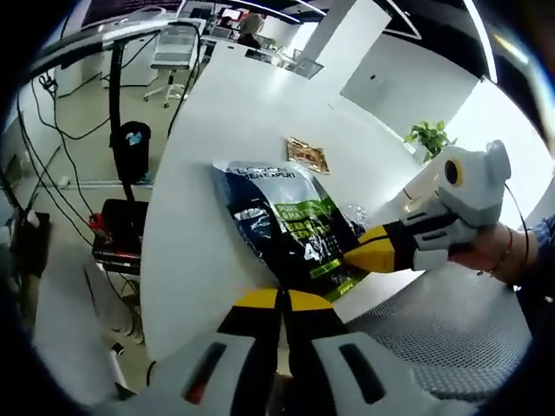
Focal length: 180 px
> i need the depth for the white table near (233, 113)
Give it in millimeters. A rough figure will do. Return JSON.
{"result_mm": 256}
> closer one? the surface at (408, 289) / the large dark pouch near (290, 227)
Return JSON.
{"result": "large dark pouch near (290, 227)"}
> How far is it from the white table near (233, 113) over to the large dark pouch near (290, 227)? Give it in millimeters. A rough figure will do. Return JSON.
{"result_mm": 213}
> Which of these is closer to the viewer: the surface at (368, 329) or the surface at (388, 94)? Return JSON.
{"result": "surface at (368, 329)"}
